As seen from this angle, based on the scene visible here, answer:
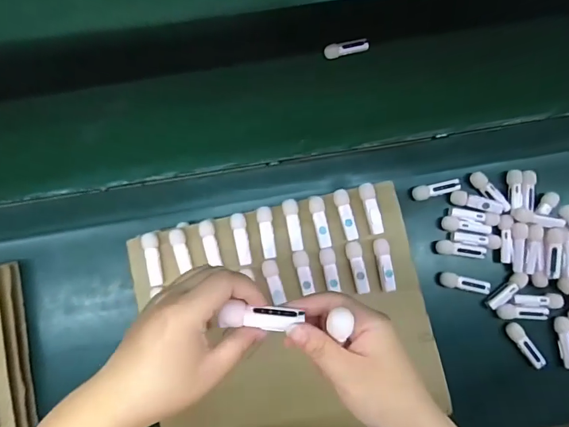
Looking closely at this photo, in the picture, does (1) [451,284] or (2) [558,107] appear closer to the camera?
(1) [451,284]

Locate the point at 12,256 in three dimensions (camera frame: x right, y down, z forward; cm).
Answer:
(-37.2, 5.8, 55.2)

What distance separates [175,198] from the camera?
59.1 centimetres

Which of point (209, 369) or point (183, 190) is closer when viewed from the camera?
point (209, 369)

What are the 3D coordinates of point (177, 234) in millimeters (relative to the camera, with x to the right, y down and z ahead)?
(-133, 26, 506)

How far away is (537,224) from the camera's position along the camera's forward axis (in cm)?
55.6

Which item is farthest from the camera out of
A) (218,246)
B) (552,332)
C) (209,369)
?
(552,332)

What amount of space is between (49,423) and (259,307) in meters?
0.159

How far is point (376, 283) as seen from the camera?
51.5 cm

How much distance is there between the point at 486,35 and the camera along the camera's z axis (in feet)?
2.123

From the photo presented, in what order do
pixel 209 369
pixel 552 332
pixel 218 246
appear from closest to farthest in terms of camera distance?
1. pixel 209 369
2. pixel 218 246
3. pixel 552 332

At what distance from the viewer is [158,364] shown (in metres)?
0.264

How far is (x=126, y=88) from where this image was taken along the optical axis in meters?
0.568

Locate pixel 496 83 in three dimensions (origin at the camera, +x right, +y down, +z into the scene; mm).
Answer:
(328, -201, 639)

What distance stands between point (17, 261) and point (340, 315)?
0.476 m

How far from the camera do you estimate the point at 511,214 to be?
0.567 m

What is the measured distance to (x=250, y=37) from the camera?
643 mm

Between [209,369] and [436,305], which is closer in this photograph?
[209,369]

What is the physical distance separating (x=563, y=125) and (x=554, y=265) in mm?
225

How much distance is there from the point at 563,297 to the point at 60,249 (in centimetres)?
67.5

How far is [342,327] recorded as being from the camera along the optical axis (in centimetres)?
30.0

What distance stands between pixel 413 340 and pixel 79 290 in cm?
44.1

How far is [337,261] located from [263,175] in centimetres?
17.0
